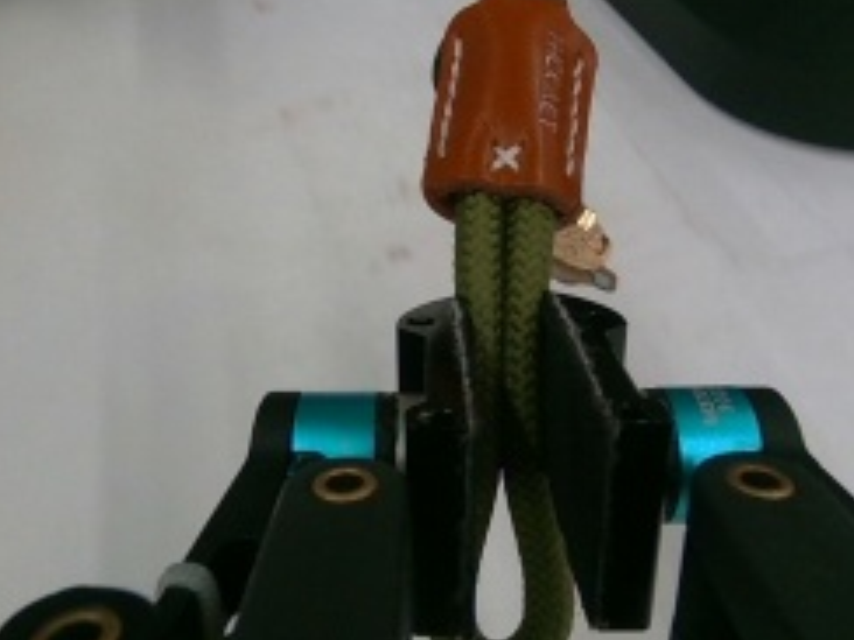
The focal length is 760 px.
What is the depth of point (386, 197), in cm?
28.8
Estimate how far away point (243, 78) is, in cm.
34.8
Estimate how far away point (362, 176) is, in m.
0.298
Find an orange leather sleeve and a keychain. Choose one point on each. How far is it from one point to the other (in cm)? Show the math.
Orange leather sleeve: pixel (509, 103), depth: about 9.2 cm
Keychain: pixel (509, 267), depth: about 9.1 cm
Difference across the image: about 2.0 cm
Depth difference = 9.2 - 9.1 = 0.1 cm
Total distance = sqrt(difference across the image^2 + depth difference^2) = sqrt(2.0^2 + 0.1^2) = 2.0 cm
